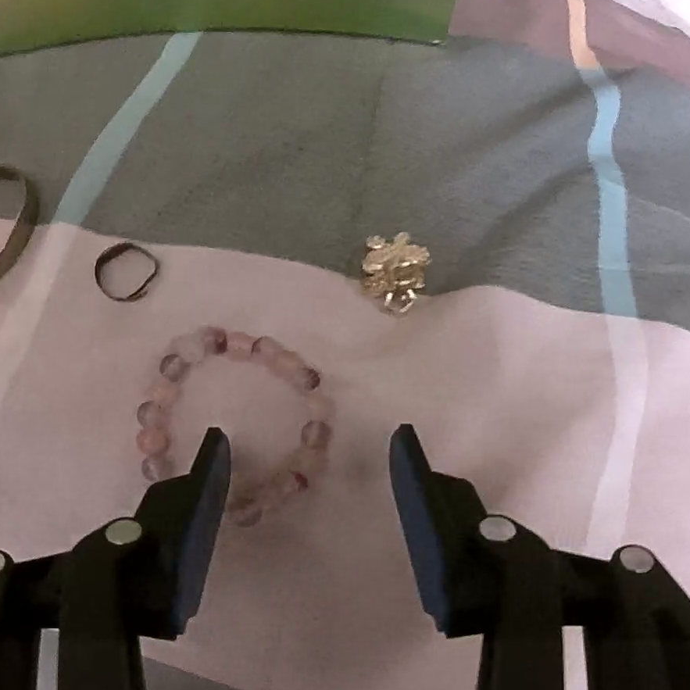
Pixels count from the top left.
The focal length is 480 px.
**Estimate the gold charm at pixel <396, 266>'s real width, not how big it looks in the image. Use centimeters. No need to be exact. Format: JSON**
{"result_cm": 2}

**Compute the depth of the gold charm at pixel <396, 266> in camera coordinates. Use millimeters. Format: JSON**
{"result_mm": 145}

